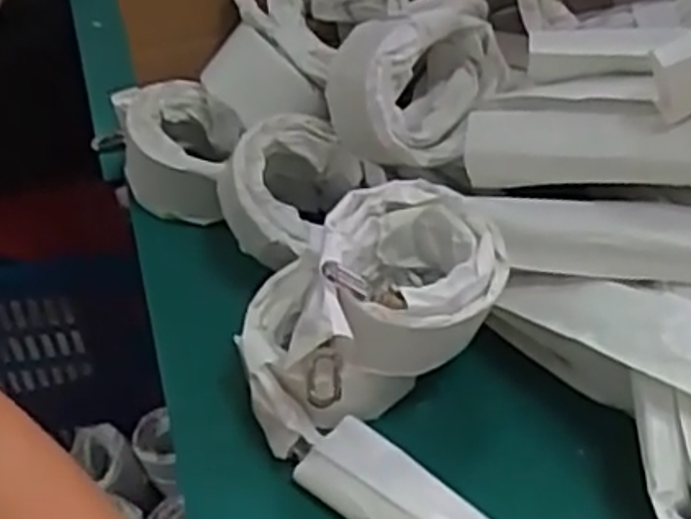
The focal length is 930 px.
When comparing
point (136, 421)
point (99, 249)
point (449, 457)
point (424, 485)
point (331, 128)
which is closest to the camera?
point (424, 485)

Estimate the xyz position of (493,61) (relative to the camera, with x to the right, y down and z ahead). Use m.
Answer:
(0.090, -0.121, 0.570)

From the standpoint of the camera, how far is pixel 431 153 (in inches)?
21.73

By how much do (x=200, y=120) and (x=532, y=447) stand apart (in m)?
0.324

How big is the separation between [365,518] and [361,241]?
139mm

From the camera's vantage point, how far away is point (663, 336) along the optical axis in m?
0.465

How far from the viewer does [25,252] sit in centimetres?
110.7

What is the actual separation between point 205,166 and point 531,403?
25.5 cm

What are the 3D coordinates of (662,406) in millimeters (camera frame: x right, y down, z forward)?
(154, 71, 448)

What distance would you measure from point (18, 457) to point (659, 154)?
1.161ft

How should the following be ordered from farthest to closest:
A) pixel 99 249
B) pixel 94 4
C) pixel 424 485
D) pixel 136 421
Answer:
pixel 136 421, pixel 99 249, pixel 94 4, pixel 424 485

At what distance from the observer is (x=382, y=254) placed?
49.9 centimetres

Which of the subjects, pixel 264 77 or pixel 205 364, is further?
pixel 264 77

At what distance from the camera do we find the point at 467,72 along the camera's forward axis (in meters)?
0.588

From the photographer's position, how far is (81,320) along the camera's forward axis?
116.8cm

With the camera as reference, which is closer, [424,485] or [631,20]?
[424,485]

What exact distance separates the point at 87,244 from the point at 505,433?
2.304 feet

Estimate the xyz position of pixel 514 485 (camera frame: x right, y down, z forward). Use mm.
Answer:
(93, 124, 506)

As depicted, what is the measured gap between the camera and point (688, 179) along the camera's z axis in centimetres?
50.3

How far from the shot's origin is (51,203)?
108.6cm

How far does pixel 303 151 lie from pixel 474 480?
222mm

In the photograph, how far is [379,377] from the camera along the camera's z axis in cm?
49.9

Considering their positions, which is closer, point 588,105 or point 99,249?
point 588,105
